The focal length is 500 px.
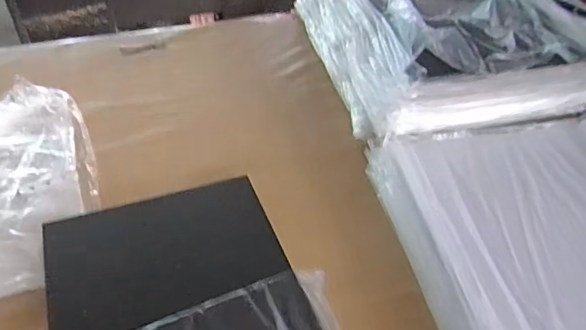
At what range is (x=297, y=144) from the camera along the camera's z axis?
783mm

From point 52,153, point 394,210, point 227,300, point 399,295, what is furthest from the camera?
point 52,153

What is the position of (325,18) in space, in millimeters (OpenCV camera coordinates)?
(52, -249, 857)

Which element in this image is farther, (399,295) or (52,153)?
(52,153)

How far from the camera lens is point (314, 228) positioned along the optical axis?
0.67 m

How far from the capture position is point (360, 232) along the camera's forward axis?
64.1 cm

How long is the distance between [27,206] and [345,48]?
1.645ft

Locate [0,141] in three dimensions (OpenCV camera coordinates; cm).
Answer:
(-43.7, -3.5, 71.6)

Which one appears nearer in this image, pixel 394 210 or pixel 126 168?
pixel 394 210

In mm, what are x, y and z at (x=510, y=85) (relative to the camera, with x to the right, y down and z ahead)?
(285, -105, 684)

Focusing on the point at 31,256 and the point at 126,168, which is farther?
the point at 126,168

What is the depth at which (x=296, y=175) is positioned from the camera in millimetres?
736

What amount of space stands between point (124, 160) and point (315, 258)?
0.32 metres

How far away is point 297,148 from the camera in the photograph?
0.78m

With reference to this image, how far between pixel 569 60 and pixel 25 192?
726 mm

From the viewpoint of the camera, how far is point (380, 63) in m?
0.66

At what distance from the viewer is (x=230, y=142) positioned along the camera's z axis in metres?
0.79

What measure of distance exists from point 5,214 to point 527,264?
0.62m

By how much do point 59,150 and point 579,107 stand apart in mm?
741

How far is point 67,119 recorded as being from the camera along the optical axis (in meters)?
0.75

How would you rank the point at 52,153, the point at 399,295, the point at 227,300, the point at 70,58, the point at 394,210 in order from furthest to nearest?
the point at 70,58, the point at 52,153, the point at 394,210, the point at 399,295, the point at 227,300

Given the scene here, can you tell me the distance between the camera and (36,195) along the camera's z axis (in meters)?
0.64

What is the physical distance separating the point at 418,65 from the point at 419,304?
28.3cm
